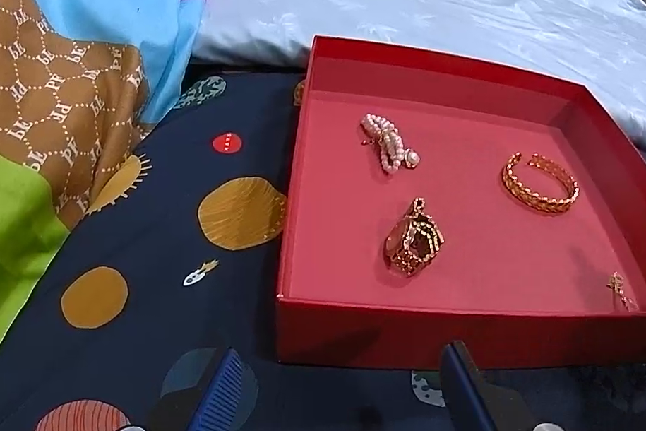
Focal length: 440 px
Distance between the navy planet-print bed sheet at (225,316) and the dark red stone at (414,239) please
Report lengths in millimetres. I'd say 104 millimetres.
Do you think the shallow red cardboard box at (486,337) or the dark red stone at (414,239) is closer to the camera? The shallow red cardboard box is nearer the lens.
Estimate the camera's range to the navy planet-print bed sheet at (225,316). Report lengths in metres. 0.192 metres, roughly.
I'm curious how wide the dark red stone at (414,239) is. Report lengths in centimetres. I'd put it at 2.7 centimetres.
